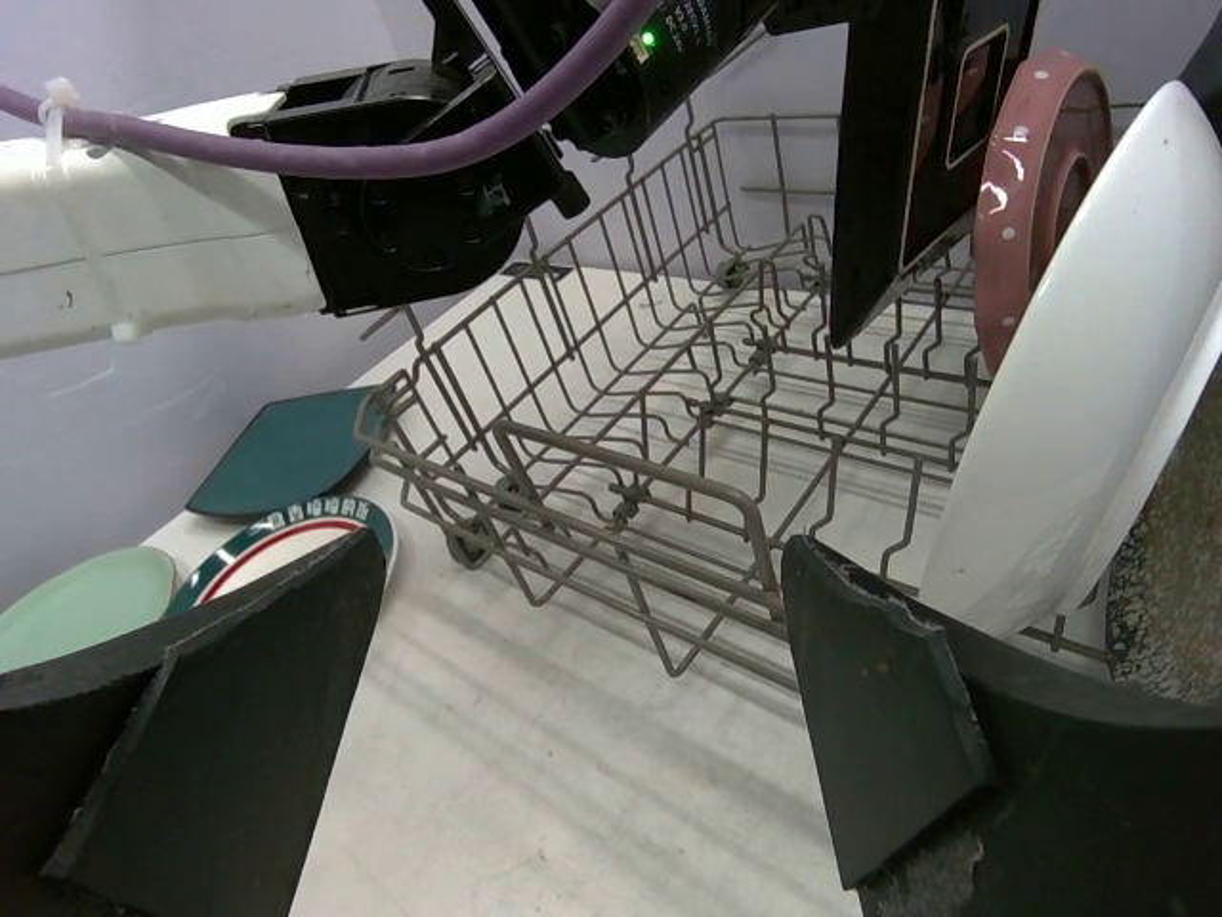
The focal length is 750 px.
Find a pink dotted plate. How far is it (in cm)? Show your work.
Pixel: (1039, 161)
Opposite edges: (976, 321), (1084, 62)
Apparent span = √((1084 − 976)² + (321 − 62)²) = 281 px
True span ≈ 15.0 cm
Depth = focal length × true span ÷ apparent span = 750 × 15.0 ÷ 281 = 40.0 cm
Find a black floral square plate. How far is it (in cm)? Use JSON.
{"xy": [907, 172], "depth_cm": 35.2}
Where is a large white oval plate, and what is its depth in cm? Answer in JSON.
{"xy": [1089, 440], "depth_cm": 17.1}
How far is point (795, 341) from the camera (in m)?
0.642
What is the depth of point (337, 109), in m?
0.198
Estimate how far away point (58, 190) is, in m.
0.196
